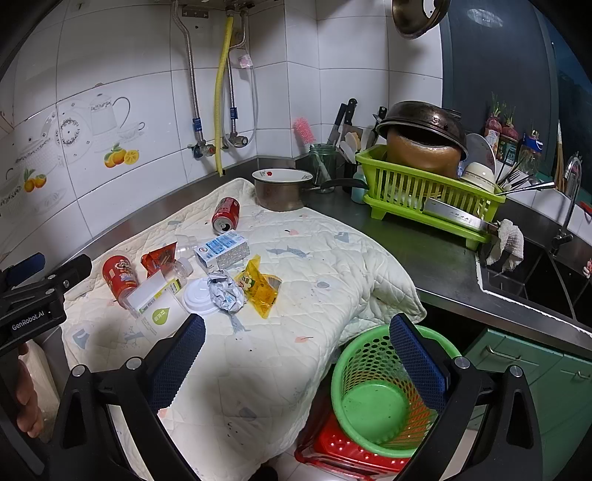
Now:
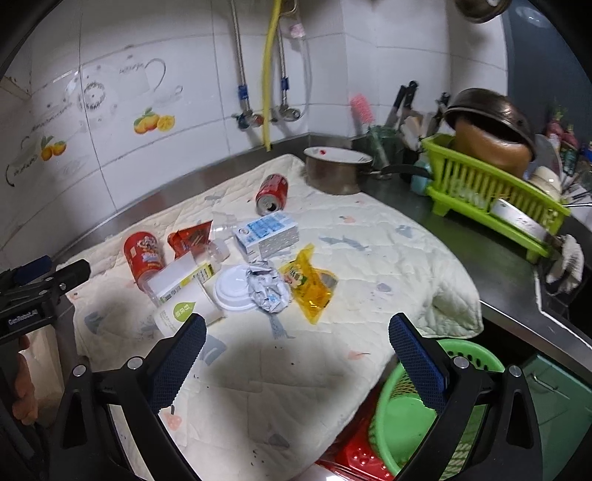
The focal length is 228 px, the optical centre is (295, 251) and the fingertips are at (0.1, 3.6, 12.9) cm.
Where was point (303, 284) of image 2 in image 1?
[253, 286]
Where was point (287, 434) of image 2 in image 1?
[254, 407]
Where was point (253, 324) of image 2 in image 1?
[216, 323]
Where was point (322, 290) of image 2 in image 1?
[269, 290]
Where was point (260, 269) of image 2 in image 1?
[217, 277]
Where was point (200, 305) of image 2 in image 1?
[173, 310]
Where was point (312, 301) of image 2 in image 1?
[262, 300]
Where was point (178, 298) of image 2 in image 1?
[154, 306]
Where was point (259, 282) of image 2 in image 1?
[218, 288]
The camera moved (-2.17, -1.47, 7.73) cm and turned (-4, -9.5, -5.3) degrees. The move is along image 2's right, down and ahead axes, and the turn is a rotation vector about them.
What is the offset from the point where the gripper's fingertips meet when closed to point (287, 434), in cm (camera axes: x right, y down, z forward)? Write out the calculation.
In image 1: (254, 407)
Lens distortion: too large to triangulate
Depth ~ 18.5 cm
Right of the camera ~ -0.8 cm
Down from the camera ~ 19.4 cm
Offset = (right, down, depth) - fingertips = (-0.8, 19.4, 18.5) - (0.1, 3.6, 12.9) = (-0.9, 15.8, 5.6) cm
Between the fingers? no
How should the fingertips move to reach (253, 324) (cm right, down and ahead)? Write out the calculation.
In image 1: (216, 323)
Lens distortion: too large to triangulate
Depth ~ 30.0 cm
Right of the camera ~ -5.8 cm
Down from the camera ~ 10.0 cm
Offset = (right, down, depth) - fingertips = (-5.8, 10.0, 30.0) - (0.1, 3.6, 12.9) = (-5.9, 6.4, 17.1) cm
Between the fingers? no
